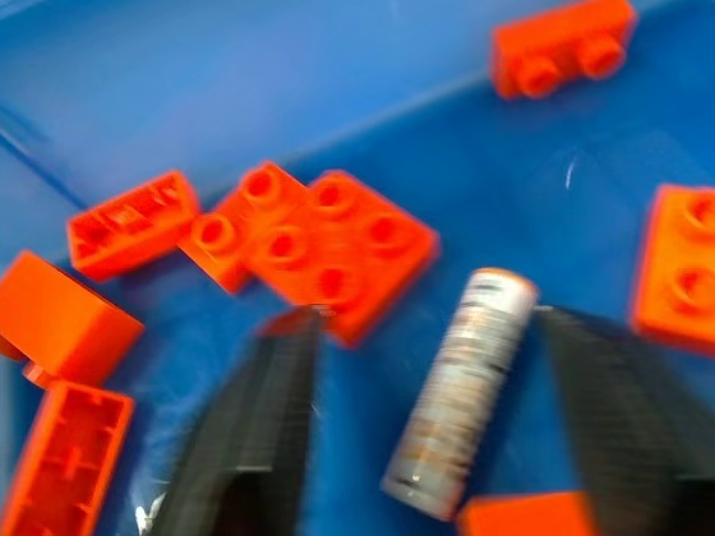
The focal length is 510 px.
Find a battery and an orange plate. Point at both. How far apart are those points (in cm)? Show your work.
Battery: at (430, 463), depth ≈ 10.1 cm
Orange plate: at (700, 300), depth ≈ 10.1 cm
Difference across the image ≈ 6.4 cm
Depth difference = 10.1 - 10.1 = 0.0 cm
Distance = √(difference across the image² + depth difference²) = √(6.4² + 0.0²) = 6.4 cm
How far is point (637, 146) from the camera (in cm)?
13.6
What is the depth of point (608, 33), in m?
0.13
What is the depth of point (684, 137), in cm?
13.5
